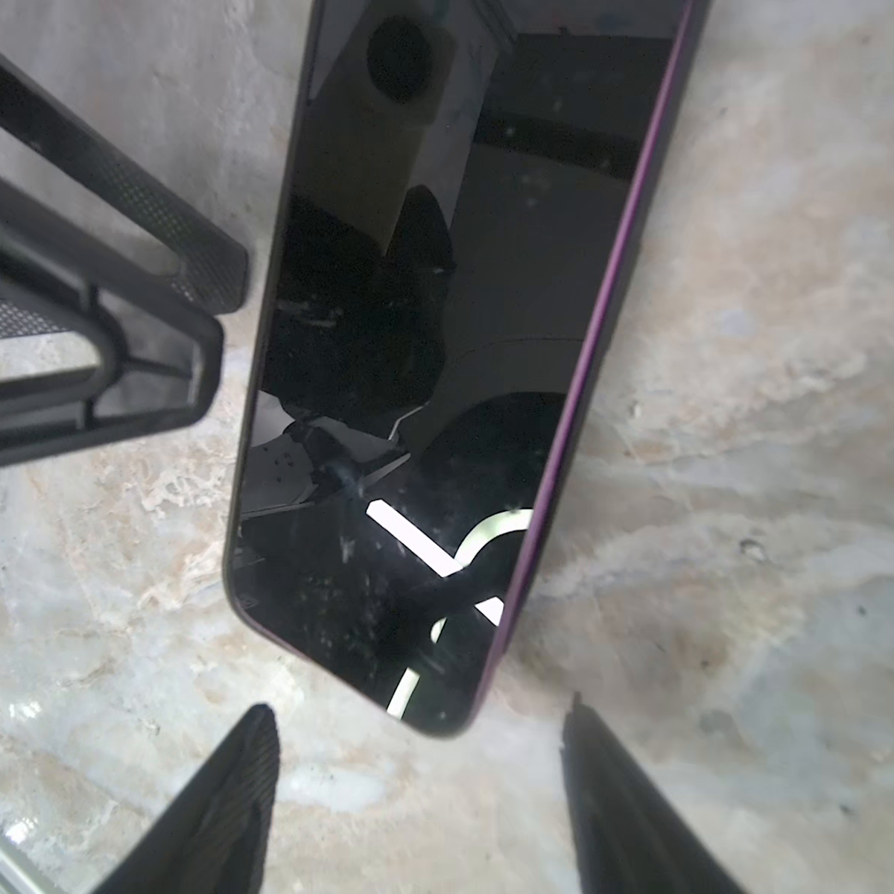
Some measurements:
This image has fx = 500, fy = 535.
Input: Moving your eyes upward from the bottom of the picture, which do you hit first: the purple strip or the phone?
Output: the purple strip
Input: Scanning the photo from top to bottom, do you reach the phone before the purple strip?
Output: yes
